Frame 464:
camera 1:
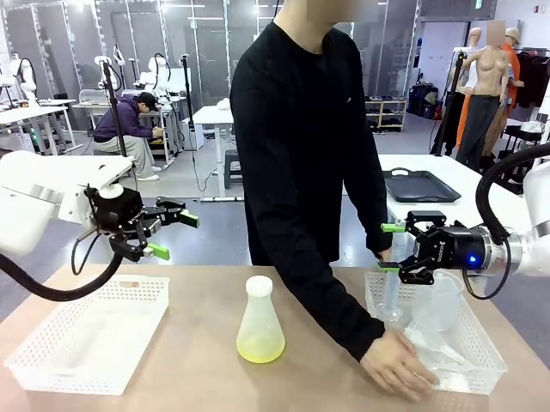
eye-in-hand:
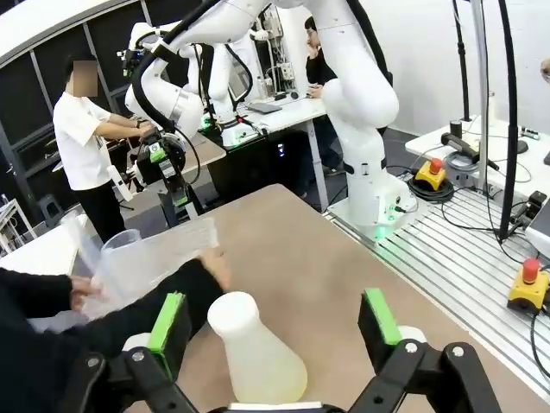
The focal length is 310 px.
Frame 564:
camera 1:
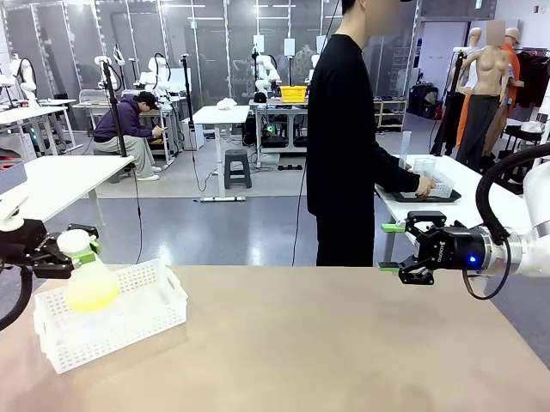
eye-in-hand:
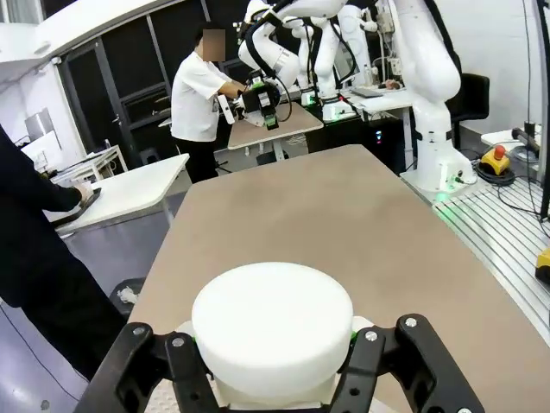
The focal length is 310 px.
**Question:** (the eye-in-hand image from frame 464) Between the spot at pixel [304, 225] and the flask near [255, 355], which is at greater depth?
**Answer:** The spot at pixel [304, 225].

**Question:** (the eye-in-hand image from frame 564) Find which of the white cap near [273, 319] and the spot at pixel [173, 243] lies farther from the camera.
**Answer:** The spot at pixel [173, 243].

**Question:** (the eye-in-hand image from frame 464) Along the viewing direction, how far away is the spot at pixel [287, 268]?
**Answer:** Around 59.3 cm.

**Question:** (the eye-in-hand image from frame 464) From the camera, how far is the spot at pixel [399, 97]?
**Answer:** Around 298.9 cm.

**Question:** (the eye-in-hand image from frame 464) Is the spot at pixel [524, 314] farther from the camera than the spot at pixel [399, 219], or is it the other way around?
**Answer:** The spot at pixel [399, 219].

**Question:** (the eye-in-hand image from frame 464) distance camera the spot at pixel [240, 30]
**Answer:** Around 57.2 cm.

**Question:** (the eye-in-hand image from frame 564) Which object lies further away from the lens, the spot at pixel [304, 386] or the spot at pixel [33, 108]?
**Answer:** The spot at pixel [33, 108].

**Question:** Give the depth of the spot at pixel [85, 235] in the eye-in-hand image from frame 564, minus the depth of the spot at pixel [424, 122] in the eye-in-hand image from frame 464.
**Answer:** 45.4 cm.

